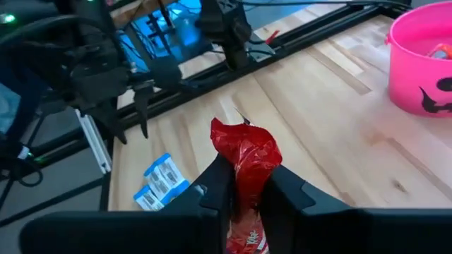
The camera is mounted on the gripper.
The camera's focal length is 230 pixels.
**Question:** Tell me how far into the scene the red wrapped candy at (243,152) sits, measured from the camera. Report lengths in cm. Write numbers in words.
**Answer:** nine centimetres

